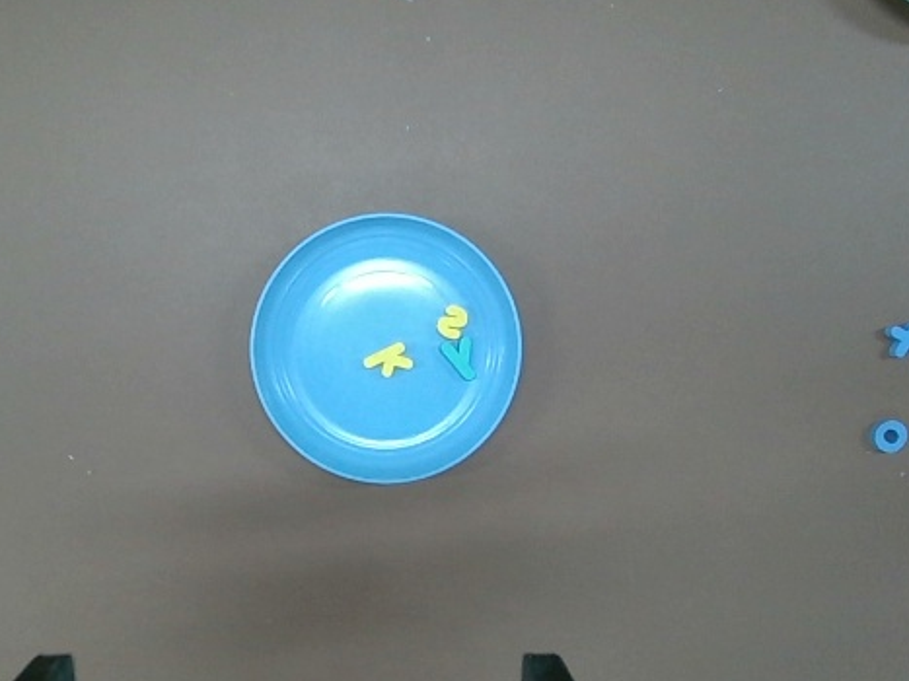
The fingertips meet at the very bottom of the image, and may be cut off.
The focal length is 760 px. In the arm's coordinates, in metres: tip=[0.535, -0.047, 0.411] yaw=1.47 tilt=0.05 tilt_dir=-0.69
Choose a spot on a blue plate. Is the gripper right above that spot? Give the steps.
Blue plate: at (388, 320)
Where the gripper would land: (351, 397)
Gap right in the picture ≈ 0.028 m
Gap up in the picture ≈ 0.057 m
Picture right, in the arm's axes = (cos(yaw), sin(yaw)) = (cos(1.47), sin(1.47)) = (0.101, 0.995)
Picture up, in the arm's axes = (-sin(yaw), cos(yaw)) = (-0.995, 0.101)
Move = gap right × picture right + gap up × picture up = 0.028 × (0.101, 0.995) + 0.057 × (-0.995, 0.101) = (-0.054, 0.034) m
Target = tip + move = (0.535, -0.047) + (-0.054, 0.034) = (0.481, -0.013) m
Length of the move = √((-0.054)² + 0.034²) = 0.064 m
Lined up (within 0.02 m)? 0.064 ≥ 0.02, so no
